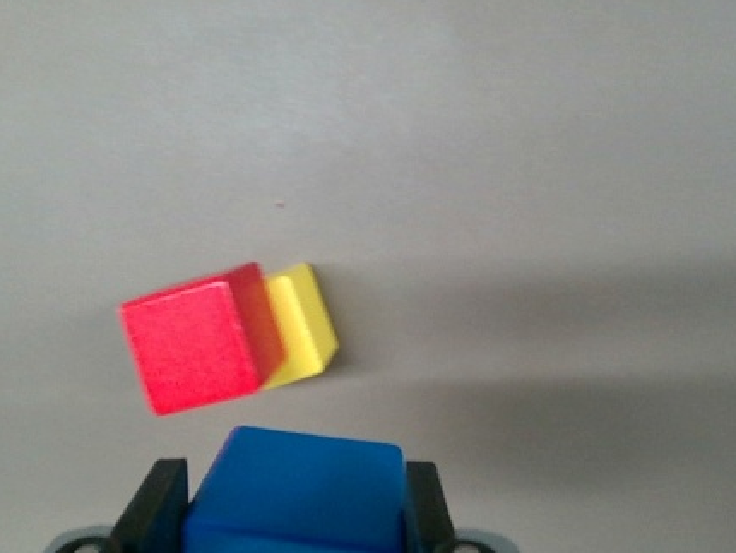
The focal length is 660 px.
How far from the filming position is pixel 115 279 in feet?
1.216

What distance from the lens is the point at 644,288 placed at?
338mm

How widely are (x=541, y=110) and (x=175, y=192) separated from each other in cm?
19.8

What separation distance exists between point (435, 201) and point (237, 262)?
11.2cm

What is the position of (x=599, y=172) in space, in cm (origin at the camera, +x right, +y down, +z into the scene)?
(11.5, -5.2, 33.2)

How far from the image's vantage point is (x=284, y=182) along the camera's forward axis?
351mm

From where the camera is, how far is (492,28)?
0.327 metres

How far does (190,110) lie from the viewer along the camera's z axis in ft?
1.152

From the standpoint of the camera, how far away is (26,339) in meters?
0.383

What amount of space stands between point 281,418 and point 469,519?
0.385ft

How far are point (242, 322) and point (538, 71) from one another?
0.628 ft

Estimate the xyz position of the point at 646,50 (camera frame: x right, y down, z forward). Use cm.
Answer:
(13.4, -11.0, 32.1)

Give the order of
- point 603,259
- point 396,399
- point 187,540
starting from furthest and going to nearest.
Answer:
point 396,399, point 603,259, point 187,540

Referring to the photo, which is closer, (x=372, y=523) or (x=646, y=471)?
(x=372, y=523)

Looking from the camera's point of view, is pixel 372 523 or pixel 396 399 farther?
pixel 396 399

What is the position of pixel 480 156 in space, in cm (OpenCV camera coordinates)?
(5.7, -6.1, 33.8)

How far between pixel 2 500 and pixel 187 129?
0.258 metres

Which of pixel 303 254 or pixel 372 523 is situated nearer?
pixel 372 523

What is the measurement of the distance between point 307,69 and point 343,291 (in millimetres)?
119

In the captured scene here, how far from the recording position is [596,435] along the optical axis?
1.157ft

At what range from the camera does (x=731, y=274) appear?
0.333m

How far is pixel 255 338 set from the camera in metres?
0.276

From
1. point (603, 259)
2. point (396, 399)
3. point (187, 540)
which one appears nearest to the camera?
point (187, 540)
